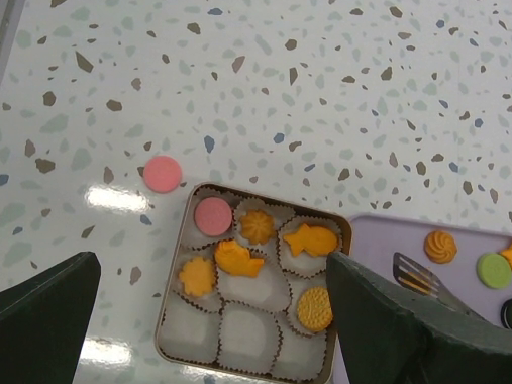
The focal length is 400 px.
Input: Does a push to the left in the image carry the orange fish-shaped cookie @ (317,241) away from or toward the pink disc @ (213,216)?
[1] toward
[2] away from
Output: [1]
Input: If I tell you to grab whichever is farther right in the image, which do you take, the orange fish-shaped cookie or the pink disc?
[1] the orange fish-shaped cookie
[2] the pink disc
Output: [1]
